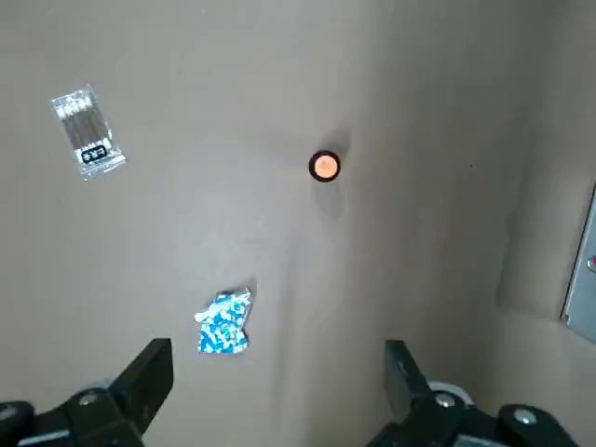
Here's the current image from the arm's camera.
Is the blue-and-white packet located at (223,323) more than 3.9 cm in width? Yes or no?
Yes.
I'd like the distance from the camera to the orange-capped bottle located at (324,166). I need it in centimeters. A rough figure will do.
Its depth is about 48 cm.
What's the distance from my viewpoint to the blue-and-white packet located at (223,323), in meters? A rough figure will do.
Approximately 0.60 m.
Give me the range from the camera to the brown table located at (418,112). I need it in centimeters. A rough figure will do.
The depth is 55 cm.
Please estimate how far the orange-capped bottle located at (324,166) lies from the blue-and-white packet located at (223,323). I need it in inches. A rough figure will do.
Best guess: 12 in.
